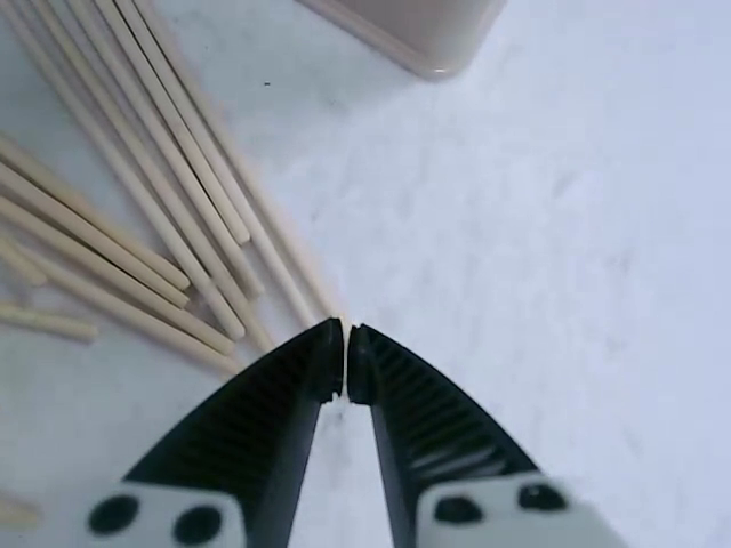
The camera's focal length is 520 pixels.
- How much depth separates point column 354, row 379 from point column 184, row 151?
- About 5.8 cm
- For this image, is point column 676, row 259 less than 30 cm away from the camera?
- Yes
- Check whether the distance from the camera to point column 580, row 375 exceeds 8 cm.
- Yes
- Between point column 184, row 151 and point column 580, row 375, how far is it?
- About 16.8 cm
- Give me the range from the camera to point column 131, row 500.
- About 7.7 cm
